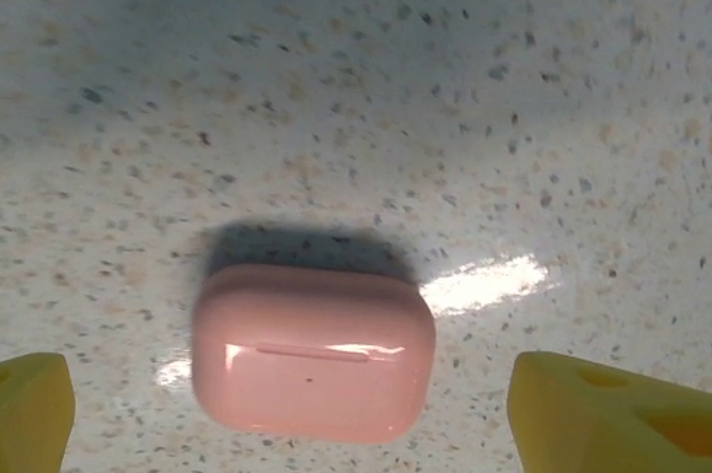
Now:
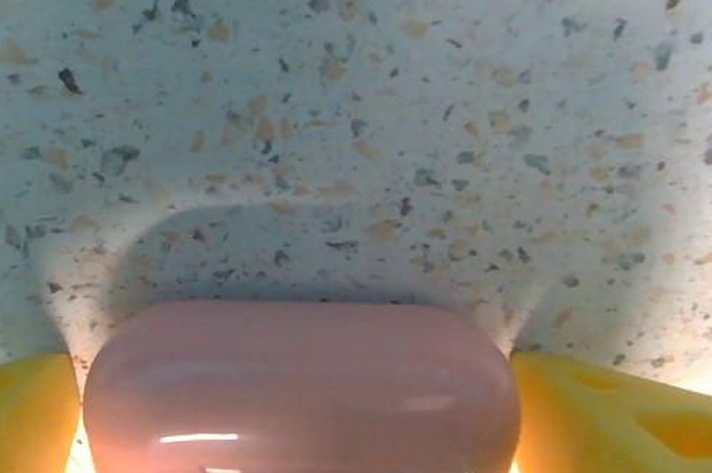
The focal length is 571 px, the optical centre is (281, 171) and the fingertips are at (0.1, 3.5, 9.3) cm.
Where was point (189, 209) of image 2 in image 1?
[257, 213]
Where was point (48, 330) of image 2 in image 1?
[167, 281]
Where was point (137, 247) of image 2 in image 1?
[225, 233]
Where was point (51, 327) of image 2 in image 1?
[169, 279]
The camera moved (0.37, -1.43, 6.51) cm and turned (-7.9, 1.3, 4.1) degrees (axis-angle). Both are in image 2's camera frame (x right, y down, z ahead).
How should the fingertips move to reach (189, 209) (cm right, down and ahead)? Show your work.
In image 1: (257, 213)
Lens distortion: small
With the camera's turn undone = (257, 213) rotated by (7.9, -1.3, -4.1) degrees = (244, 136)
Disparity in y = 136 - 209 = -73 px
Pixels from centre = 136 - 171 = -35 px
Depth = (focal length * move down - pixels from centre * move ahead) / disparity = (571 * (-1.43) - (-35) * 6.51) / (-73) = (-816.53 - (-227.85)) / (-73) = -588.68 / (-73) = 8.1 cm
Right of the camera = (x - centre x) * depth / focal length = (189 - 281) * 8.1 / 571 = -1.3 cm
Down from the camera = (y - centre y) * depth / focal length = (209 - 171) * 8.1 / 571 = 0.5 cm
From the fingertips = (right, down, depth) - fingertips = (-1.3, 0.5, 8.1) - (0.1, 3.5, 9.3) = (-1.4, -3.0, -1.2) cm
Is that point where the fingertips would close? no
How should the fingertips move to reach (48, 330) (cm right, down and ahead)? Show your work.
In image 1: (167, 281)
Lens distortion: small
With the camera's turn undone = (167, 281) rotated by (7.9, -1.3, -4.1) degrees = (161, 210)
Disparity in y = 210 - 330 = -120 px
Pixels from centre = 210 - 171 = 39 px
Depth = (focal length * move down - pixels from centre * move ahead) / disparity = (571 * (-1.43) - 39 * 6.51) / (-120) = (-816.53 - 253.89) / (-120) = -1070.42 / (-120) = 8.9 cm
Right of the camera = (x - centre x) * depth / focal length = (48 - 281) * 8.9 / 571 = -3.6 cm
Down from the camera = (y - centre y) * depth / focal length = (330 - 171) * 8.9 / 571 = 2.5 cm
From the fingertips = (right, down, depth) - fingertips = (-3.6, 2.5, 8.9) - (0.1, 3.5, 9.3) = (-3.7, -1.0, -0.4) cm
Is that point where the fingertips would close? maybe
